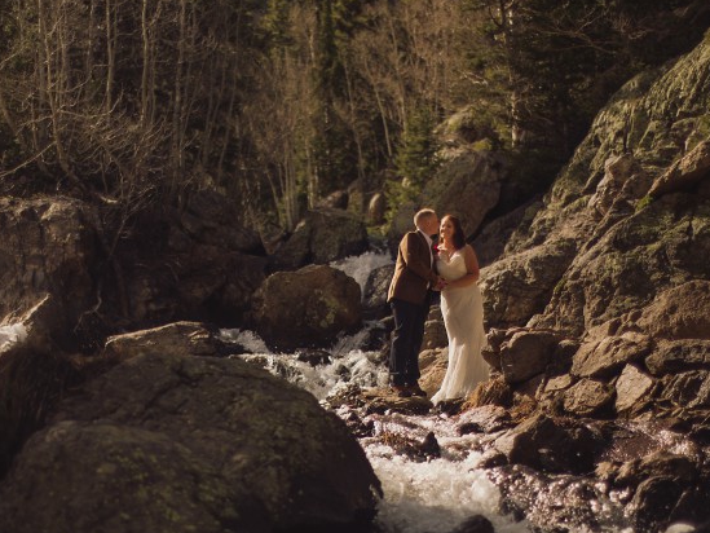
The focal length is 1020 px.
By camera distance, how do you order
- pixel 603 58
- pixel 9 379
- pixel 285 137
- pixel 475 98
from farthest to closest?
pixel 285 137, pixel 475 98, pixel 603 58, pixel 9 379

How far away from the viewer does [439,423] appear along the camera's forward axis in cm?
1218

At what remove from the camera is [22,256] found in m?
20.7

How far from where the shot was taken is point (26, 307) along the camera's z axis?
775 inches

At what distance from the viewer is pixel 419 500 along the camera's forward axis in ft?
28.9

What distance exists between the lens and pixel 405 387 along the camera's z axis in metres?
14.0

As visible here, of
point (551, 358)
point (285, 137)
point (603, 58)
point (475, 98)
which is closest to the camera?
point (551, 358)

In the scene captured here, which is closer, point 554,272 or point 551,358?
point 551,358

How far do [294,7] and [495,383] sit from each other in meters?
49.4

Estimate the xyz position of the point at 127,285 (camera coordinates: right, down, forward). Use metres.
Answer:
(-5.29, 0.43, 23.41)

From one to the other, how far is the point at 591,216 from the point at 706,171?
2388 millimetres

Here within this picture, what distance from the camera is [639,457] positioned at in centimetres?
969

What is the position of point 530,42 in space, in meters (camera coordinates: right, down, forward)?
(4.26, -5.47, 25.81)

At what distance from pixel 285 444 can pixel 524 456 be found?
3.14 meters

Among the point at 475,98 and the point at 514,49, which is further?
the point at 475,98

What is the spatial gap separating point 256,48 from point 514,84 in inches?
556

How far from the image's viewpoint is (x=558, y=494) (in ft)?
29.7

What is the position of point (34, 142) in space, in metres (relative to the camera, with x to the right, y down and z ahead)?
(-7.68, -2.97, 24.10)

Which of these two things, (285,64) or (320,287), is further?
(285,64)

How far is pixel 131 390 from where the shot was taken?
8.04 metres

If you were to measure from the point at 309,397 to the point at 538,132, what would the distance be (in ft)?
63.5

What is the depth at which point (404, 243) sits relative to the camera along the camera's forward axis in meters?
13.6

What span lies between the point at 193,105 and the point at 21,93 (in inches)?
351
